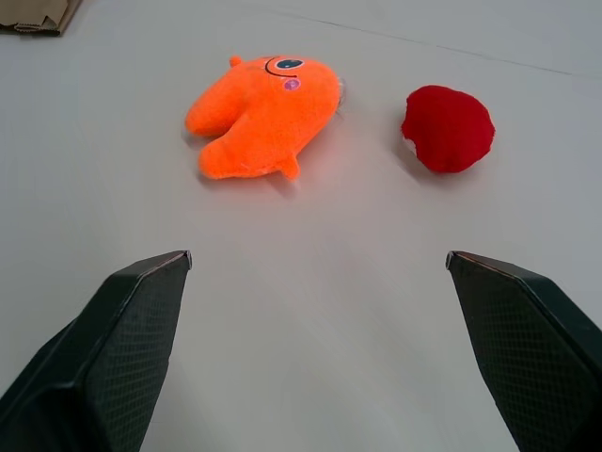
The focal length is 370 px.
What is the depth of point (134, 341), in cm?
6.8
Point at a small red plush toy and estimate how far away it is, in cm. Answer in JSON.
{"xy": [448, 124], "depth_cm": 24.7}
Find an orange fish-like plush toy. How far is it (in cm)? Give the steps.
Position in the image: (270, 104)
Opposite edges: (186, 117), (331, 117)
Size in pixels = 331 - 186 = 145 px
True size ~ 10.9 cm
Distance from the camera = focal length * true size / size in pixels = 370 * 10.9 / 145 = 27.8 cm
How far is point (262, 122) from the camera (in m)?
0.252
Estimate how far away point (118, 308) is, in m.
0.065
